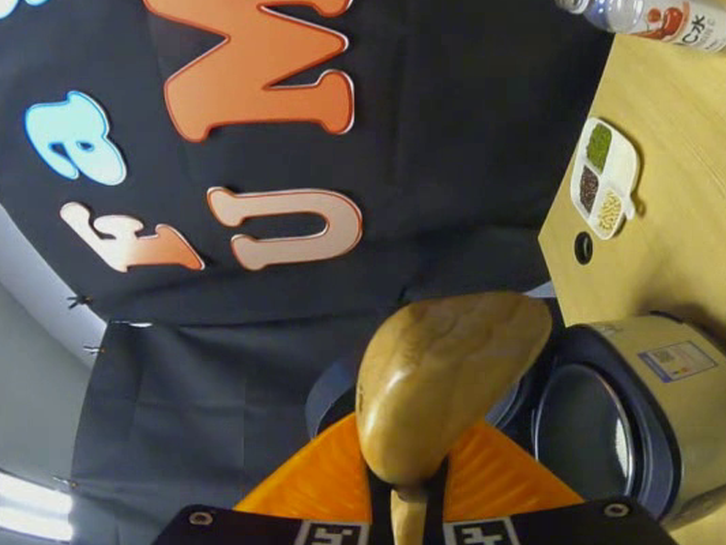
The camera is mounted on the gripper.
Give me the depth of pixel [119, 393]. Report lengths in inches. Approximately 45 in.
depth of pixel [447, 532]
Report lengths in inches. Approximately 3 in.
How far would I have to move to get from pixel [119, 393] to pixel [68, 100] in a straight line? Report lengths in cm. Approximately 95 cm.
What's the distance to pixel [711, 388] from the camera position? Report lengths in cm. Approximately 24 cm.
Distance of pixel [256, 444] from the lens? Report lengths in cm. Approximately 111 cm.
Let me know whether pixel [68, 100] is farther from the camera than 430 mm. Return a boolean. True
